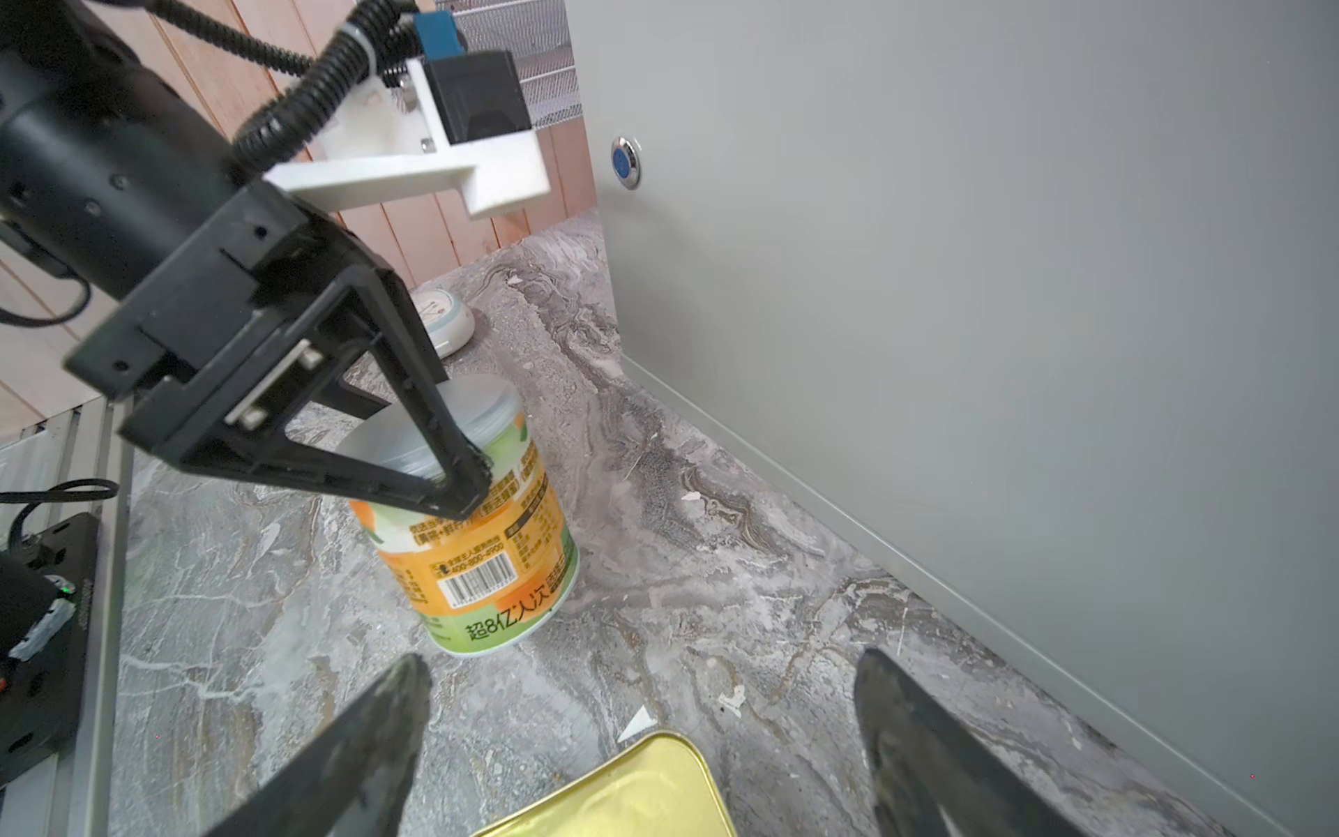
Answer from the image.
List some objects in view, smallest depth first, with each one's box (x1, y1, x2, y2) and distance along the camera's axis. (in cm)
- gray metal cabinet: [568, 0, 1339, 835], 14.9 cm
- gold metal tray: [474, 732, 737, 837], 17.0 cm

